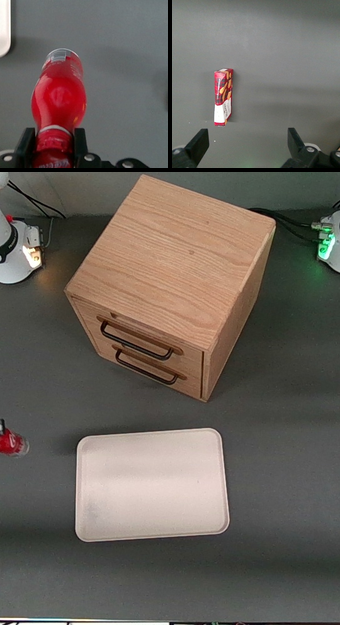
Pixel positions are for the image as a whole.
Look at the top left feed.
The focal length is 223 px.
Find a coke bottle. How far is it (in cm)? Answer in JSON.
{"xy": [58, 99], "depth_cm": 17.8}
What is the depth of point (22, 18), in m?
0.43
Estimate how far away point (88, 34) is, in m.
0.45
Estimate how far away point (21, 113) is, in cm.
51.8
